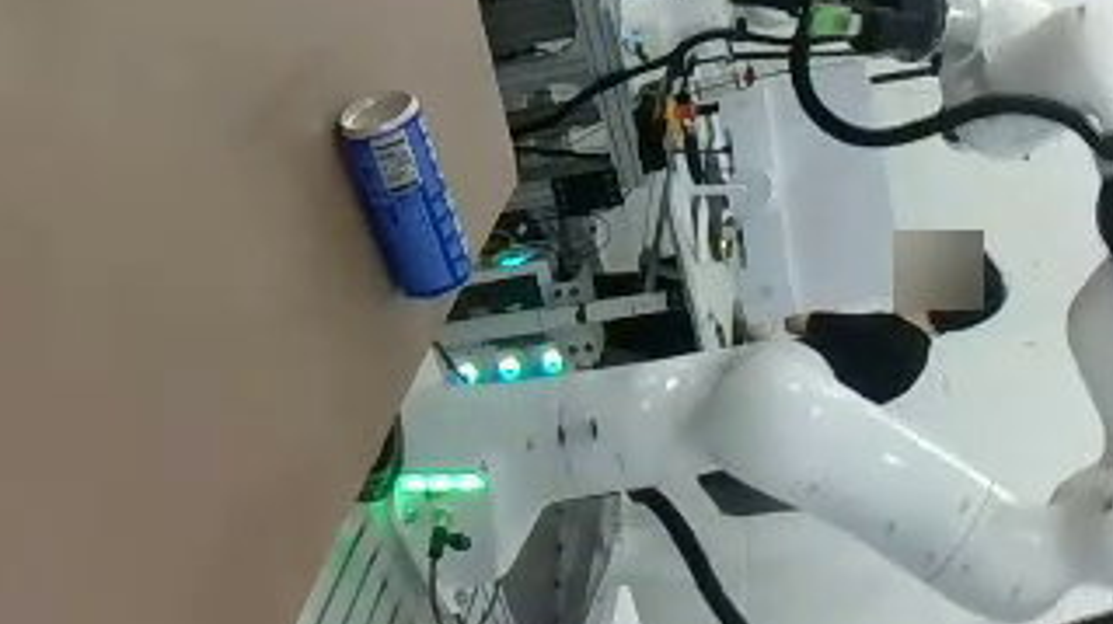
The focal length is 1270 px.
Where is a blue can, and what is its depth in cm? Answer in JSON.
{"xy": [392, 155], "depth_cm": 73.5}
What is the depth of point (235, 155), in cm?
62.1
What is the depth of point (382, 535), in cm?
99.0
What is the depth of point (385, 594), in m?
0.989
